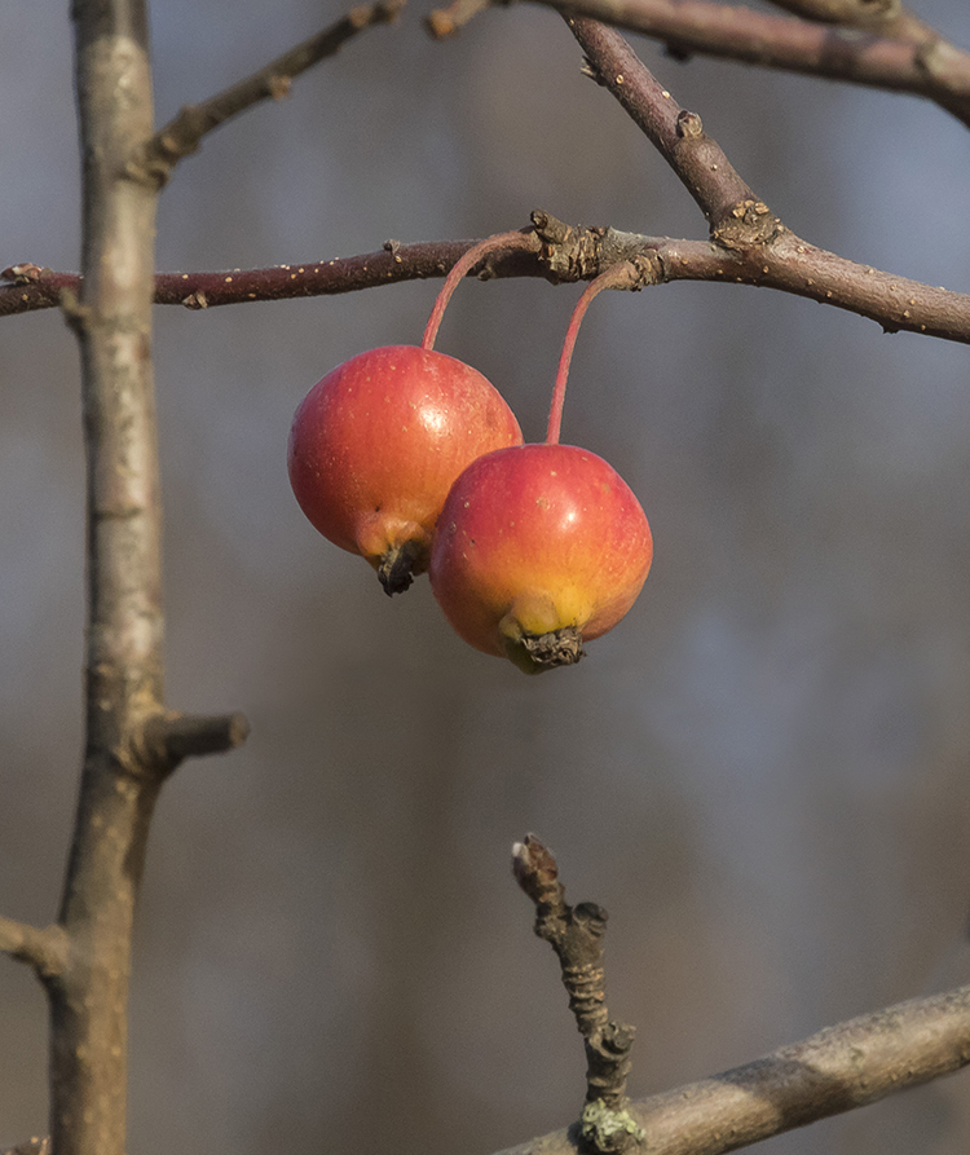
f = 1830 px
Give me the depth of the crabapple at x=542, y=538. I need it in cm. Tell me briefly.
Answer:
About 17.1 cm.
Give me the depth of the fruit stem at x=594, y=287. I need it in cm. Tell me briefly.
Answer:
About 19.3 cm.
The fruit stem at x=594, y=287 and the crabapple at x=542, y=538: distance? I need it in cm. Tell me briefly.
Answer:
About 3.5 cm, straight-line.
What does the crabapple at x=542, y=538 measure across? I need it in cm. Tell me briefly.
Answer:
Approximately 2.0 cm.
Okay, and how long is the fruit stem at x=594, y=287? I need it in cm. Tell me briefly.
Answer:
It measures roughly 2.1 cm.
